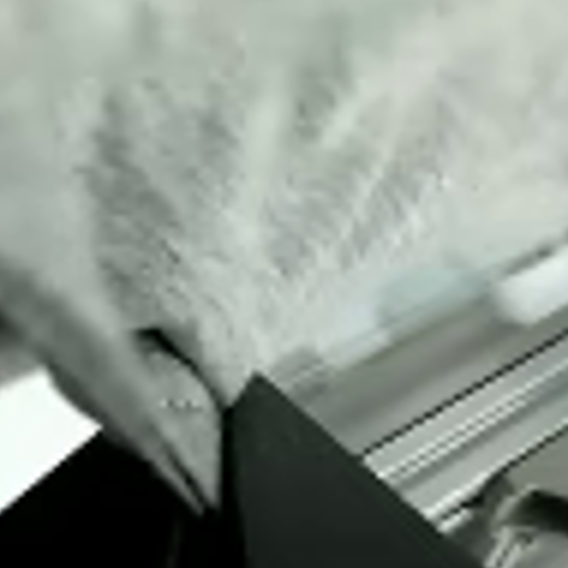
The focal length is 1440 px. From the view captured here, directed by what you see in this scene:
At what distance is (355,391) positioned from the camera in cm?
29.4

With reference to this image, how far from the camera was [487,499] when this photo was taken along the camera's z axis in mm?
345

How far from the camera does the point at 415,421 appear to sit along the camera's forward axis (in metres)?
0.322

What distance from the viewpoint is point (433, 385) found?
1.036 feet

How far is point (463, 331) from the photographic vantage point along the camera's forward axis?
309mm

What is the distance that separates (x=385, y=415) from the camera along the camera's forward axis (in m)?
0.310

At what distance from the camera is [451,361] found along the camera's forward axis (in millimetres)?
314
